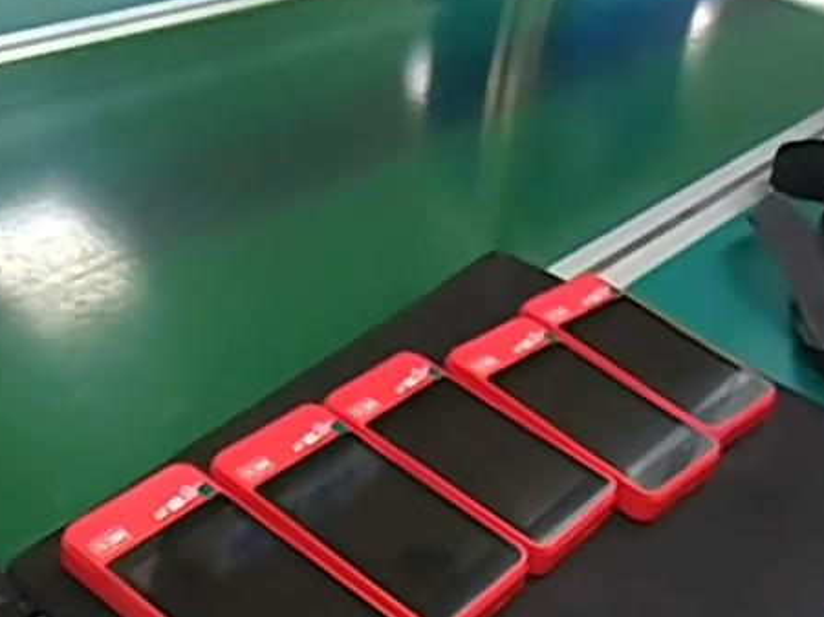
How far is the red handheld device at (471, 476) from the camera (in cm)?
47.3
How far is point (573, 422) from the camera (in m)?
0.498
